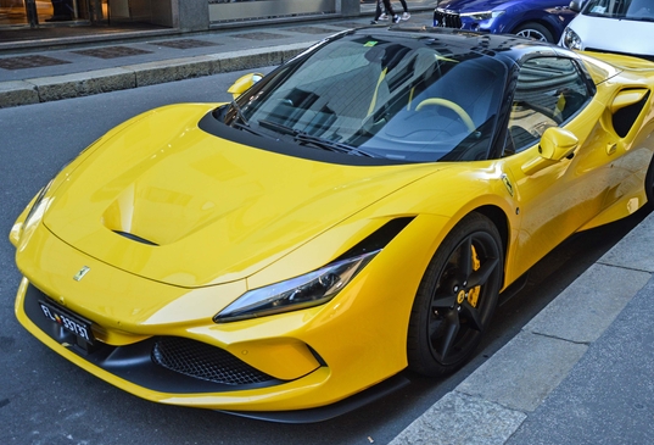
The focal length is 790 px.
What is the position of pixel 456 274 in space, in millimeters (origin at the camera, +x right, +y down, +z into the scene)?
(522, 212, 3162)

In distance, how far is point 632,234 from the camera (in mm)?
4581

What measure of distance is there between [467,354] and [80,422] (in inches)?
61.0

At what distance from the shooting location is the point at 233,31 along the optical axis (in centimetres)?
1426

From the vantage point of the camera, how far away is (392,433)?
114 inches

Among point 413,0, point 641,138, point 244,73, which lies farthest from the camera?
point 413,0

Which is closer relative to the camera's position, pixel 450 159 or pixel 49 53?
pixel 450 159

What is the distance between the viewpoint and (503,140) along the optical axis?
140 inches

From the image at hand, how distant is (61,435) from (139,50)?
9754 millimetres

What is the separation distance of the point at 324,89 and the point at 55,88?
5.89 meters

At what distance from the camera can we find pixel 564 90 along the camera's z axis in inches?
164

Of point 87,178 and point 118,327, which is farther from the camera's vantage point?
point 87,178

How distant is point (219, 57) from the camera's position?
10908mm

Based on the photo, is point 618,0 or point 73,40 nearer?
point 618,0

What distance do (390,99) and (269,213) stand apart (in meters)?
1.08

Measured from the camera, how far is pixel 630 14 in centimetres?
812

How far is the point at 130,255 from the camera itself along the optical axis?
287 centimetres

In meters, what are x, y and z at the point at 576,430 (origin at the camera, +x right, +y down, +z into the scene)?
(0.89, 0.74, 2.76)

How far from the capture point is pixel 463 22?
10227 mm

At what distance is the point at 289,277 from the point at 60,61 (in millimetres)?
9070

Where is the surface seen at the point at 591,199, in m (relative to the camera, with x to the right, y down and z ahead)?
(1.42, -0.12, 4.19)

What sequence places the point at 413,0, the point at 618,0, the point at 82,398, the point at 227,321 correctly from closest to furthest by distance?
1. the point at 227,321
2. the point at 82,398
3. the point at 618,0
4. the point at 413,0

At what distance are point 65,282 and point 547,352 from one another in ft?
6.38
